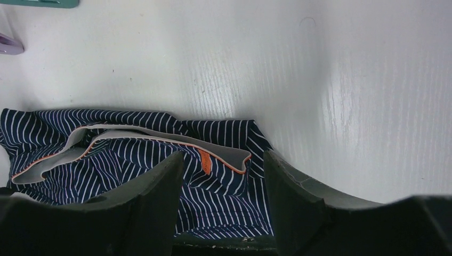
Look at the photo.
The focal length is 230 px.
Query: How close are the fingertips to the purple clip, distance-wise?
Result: Distance is 257 mm.
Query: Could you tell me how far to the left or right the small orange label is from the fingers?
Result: About 14 mm to the left, I think.
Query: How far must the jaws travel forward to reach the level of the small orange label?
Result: The small orange label: 18 mm.
